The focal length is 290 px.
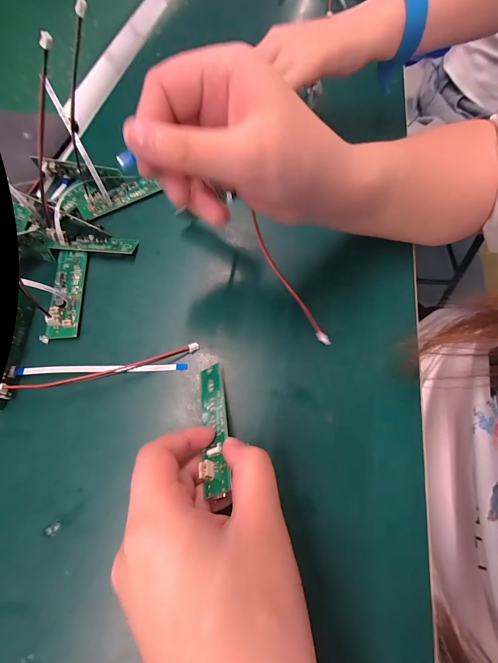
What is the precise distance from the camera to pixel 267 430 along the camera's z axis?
0.644 ft

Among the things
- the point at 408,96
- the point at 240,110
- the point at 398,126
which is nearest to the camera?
the point at 240,110

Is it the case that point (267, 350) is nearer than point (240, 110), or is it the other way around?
point (240, 110)

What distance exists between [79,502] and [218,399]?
0.103 m

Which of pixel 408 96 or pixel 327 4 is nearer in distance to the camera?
pixel 327 4

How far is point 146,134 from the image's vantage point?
12.9 centimetres

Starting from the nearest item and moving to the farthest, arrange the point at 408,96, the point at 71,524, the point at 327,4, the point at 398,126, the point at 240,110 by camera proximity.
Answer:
1. the point at 240,110
2. the point at 71,524
3. the point at 398,126
4. the point at 327,4
5. the point at 408,96

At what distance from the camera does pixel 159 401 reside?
0.673ft

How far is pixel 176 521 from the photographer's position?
0.108 m

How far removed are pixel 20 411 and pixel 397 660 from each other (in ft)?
0.851

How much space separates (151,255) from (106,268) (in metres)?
0.039

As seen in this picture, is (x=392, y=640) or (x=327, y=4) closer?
(x=392, y=640)

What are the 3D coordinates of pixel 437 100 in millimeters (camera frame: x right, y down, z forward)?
(387, -475, 600)

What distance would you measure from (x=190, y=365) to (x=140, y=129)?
0.143 meters

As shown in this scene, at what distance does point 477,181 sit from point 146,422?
12.02 inches

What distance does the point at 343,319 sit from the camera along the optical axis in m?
0.240

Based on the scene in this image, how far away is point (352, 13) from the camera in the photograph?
0.842 ft

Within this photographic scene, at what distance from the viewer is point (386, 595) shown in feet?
0.528

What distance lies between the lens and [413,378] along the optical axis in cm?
21.4

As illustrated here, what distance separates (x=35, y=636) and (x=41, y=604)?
0.012 metres

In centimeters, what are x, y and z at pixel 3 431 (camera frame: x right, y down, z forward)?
(-16.4, 6.7, 19.4)

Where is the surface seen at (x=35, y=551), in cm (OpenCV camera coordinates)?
(-12.2, 12.5, 16.6)

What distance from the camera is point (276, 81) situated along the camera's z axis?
134 mm
